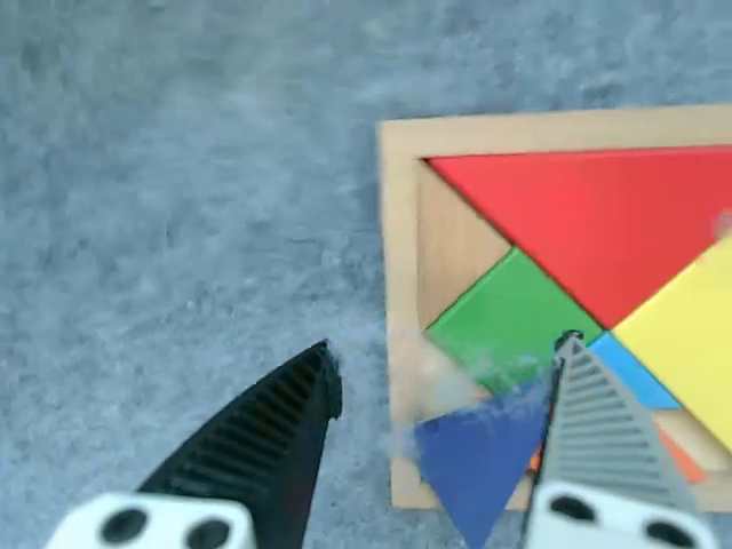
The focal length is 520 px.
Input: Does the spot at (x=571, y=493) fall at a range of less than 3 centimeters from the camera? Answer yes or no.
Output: No.
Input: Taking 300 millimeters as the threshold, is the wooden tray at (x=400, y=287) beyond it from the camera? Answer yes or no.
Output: No.
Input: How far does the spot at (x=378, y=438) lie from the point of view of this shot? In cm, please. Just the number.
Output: 16.7
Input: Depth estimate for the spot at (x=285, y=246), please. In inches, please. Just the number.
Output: 5.9
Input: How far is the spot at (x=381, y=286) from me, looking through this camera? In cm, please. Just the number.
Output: 15.1
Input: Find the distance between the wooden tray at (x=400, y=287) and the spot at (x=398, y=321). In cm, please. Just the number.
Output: 1.0
